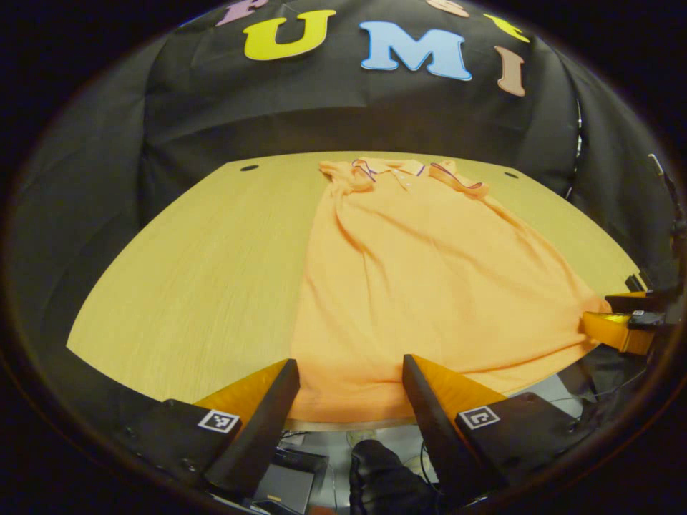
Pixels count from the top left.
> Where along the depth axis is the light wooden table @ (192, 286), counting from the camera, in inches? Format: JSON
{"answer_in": 8.7}
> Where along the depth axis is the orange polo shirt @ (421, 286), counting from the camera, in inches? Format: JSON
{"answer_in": 8.5}
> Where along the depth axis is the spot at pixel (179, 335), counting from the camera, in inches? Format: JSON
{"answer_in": 6.5}
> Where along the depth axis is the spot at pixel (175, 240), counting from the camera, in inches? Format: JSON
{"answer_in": 11.8}
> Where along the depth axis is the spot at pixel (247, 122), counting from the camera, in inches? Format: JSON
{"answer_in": 24.7}
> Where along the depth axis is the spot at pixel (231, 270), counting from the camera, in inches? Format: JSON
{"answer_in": 9.5}
